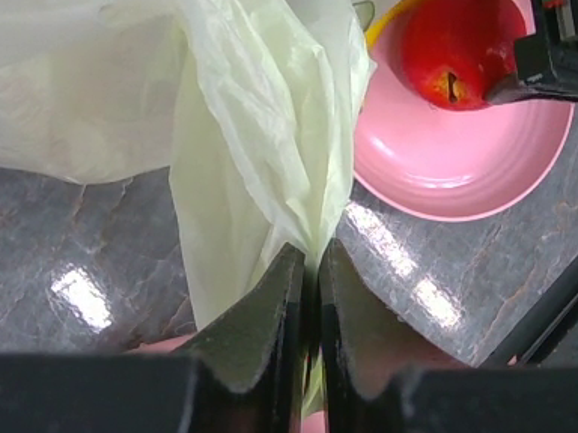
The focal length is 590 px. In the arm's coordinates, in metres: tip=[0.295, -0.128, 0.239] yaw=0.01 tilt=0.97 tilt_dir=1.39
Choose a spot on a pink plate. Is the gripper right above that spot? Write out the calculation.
Pink plate: at (438, 164)
Going straight down, the gripper lands at: (220, 231)
Gap right in the picture ≈ 0.150 m
Gap up in the picture ≈ 0.044 m
Picture right, in the arm's axes = (cos(yaw), sin(yaw)) = (cos(0.01), sin(0.01)) = (1.000, 0.010)
Picture up, in the arm's axes = (-sin(yaw), cos(yaw)) = (-0.010, 1.000)
Move = gap right * picture right + gap up * picture up = 0.150 * (1.000, 0.010) + 0.044 * (-0.010, 1.000) = (0.150, 0.045) m
Goal = tip + move = (0.295, -0.128) + (0.150, 0.045) = (0.445, -0.083) m
Distance to move = sqrt(0.150^2 + 0.045^2) = 0.157 m
Lined up (within 0.02 m)? 0.157 >= 0.02, so no
